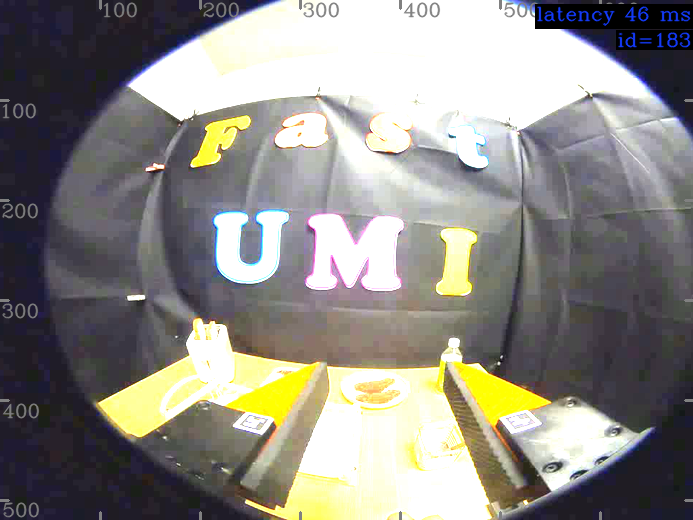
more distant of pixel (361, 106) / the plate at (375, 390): Pixel (361, 106).
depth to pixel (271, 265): 0.834 meters.
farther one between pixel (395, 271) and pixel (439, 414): Pixel (395, 271).
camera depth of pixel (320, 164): 0.853 meters.
